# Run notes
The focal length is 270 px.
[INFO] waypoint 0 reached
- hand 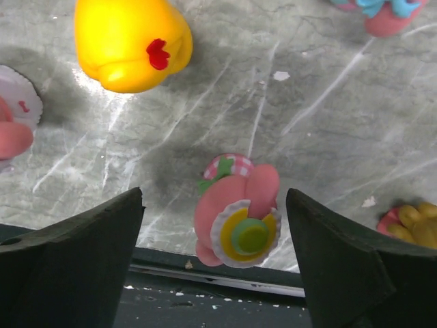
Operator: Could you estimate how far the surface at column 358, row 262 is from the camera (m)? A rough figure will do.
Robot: 0.07 m.
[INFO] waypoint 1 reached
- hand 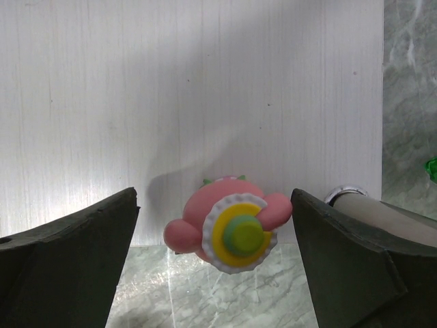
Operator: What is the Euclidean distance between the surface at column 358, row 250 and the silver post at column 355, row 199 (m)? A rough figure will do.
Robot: 0.09 m.
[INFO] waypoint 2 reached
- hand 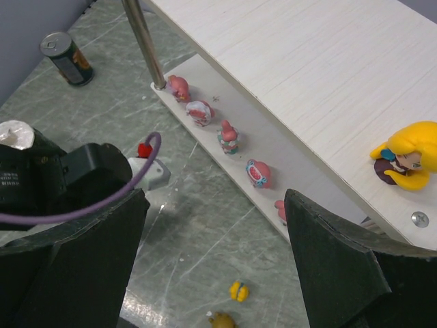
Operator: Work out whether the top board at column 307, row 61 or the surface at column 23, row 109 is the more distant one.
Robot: The surface at column 23, row 109.
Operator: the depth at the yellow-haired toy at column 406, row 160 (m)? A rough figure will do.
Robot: 0.18 m.
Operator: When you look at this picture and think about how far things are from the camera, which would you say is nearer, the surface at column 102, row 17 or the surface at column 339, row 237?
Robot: The surface at column 339, row 237.
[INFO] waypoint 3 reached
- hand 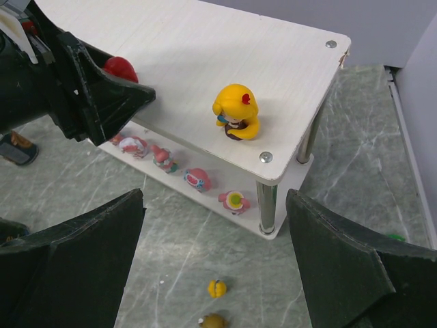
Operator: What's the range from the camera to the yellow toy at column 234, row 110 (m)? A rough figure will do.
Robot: 0.22 m.
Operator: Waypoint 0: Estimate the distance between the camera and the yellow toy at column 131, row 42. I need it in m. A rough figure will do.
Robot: 0.08 m.
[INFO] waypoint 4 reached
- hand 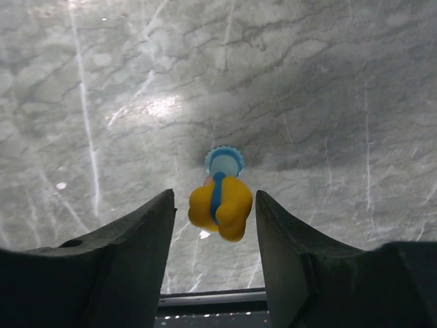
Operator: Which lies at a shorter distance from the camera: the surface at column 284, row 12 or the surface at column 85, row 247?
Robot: The surface at column 85, row 247.
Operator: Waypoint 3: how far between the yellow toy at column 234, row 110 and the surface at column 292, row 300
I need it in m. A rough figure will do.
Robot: 0.43 m.
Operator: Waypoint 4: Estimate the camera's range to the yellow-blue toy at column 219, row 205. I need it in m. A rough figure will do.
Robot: 0.13 m.
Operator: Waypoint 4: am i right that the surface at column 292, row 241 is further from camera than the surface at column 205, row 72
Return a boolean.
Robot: False
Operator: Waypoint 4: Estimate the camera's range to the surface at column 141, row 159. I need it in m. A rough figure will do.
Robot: 0.17 m.
